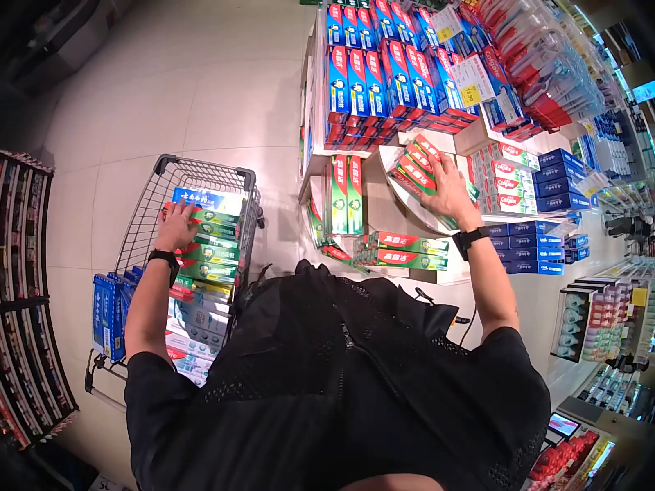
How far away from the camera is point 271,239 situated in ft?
4.865

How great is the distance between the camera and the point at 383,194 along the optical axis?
96.4 cm

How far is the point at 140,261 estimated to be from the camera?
0.686 metres

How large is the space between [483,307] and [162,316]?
1.938ft

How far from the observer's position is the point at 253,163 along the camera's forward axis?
149.2 centimetres

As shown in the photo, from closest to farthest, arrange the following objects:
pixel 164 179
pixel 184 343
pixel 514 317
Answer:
pixel 514 317, pixel 184 343, pixel 164 179

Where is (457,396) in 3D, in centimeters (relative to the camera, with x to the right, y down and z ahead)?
(11.8, 13.7, 17.5)

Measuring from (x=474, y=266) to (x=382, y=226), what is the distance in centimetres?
54.2

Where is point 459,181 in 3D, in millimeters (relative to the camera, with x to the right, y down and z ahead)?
(315, -153, 527)

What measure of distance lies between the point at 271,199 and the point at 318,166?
2.233 ft

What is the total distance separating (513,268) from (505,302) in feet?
1.619

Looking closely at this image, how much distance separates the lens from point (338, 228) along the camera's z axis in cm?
71.5

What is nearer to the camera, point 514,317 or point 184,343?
point 514,317

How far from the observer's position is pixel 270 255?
1.480 metres

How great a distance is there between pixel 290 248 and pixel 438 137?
3.518 feet

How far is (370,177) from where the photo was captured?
958 millimetres

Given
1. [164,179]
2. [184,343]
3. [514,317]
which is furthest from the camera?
[164,179]

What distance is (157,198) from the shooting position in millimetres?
726

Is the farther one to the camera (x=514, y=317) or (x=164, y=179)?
(x=164, y=179)

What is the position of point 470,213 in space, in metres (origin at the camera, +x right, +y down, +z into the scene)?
(0.302, -0.066, 0.468)

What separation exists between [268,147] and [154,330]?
1418 millimetres

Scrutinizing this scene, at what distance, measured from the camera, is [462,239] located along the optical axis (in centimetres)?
48.6
